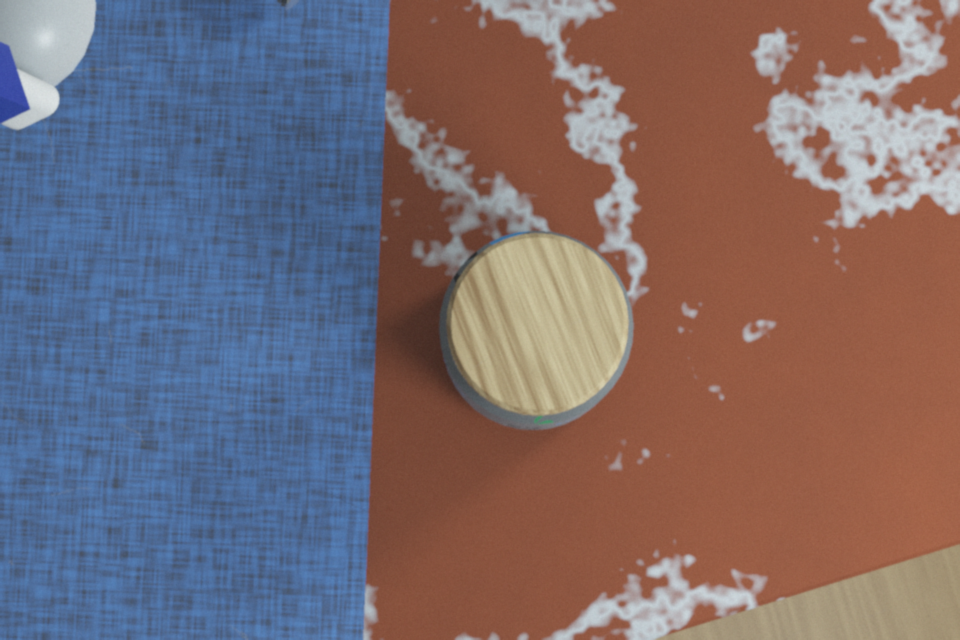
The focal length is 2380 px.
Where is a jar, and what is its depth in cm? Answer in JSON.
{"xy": [535, 329], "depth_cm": 95.4}
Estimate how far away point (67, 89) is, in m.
1.06
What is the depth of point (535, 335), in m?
0.95
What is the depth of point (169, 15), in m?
1.06
